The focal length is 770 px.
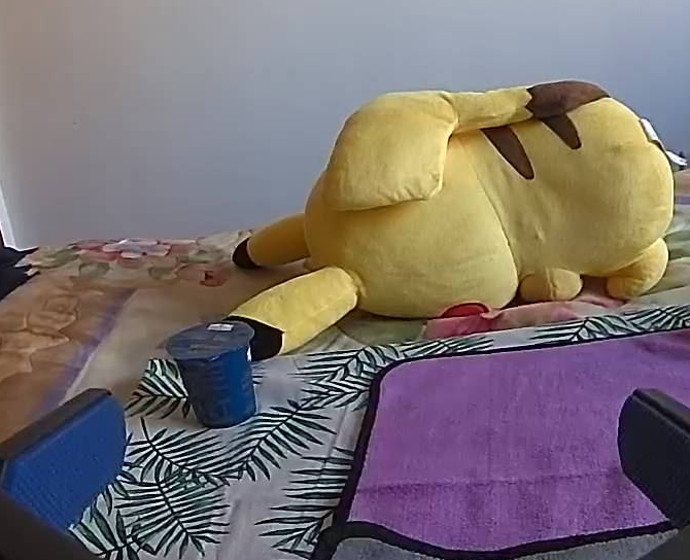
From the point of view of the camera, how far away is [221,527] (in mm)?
469

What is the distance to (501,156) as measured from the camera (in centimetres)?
76.7

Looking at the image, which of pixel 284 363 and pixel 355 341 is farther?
pixel 355 341

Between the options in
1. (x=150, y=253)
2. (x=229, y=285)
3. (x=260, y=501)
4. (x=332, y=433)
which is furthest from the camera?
(x=150, y=253)

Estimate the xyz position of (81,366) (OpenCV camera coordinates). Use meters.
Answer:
(-0.262, 0.089, 0.732)

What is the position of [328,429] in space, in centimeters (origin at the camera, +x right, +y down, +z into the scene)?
(-1.3, 11.3, 57.0)

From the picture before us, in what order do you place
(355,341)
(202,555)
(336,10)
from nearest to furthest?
(202,555) < (355,341) < (336,10)

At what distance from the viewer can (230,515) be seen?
0.48m

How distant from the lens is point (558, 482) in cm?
45.2

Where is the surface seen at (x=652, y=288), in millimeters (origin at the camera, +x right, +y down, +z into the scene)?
(325, 13, 769)

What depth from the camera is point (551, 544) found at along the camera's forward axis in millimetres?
396

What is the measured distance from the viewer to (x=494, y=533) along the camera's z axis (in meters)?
0.42

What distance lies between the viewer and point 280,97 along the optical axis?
70.62 inches

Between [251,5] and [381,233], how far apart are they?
117.3 cm

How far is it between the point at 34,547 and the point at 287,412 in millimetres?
533

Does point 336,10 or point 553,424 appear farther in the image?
point 336,10

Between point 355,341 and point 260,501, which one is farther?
point 355,341

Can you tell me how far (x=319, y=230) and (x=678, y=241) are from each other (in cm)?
42.3

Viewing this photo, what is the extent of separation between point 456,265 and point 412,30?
1.11 meters

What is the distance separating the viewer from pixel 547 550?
39.2 centimetres

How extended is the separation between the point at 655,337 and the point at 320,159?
1324 mm

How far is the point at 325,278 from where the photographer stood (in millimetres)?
746

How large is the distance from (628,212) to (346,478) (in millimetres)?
419
